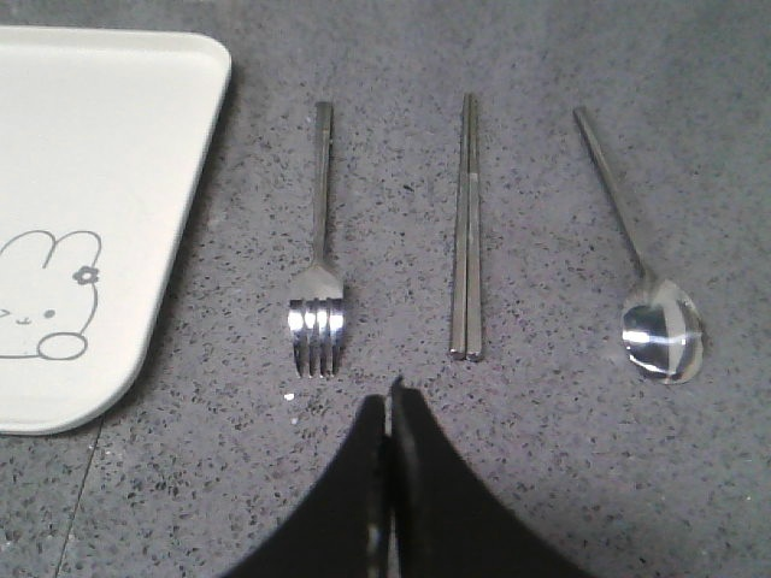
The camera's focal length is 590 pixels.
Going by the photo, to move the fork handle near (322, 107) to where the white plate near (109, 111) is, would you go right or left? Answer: Left.
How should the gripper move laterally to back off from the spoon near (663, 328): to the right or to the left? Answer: Left.
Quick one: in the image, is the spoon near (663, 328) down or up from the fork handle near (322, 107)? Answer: Down.
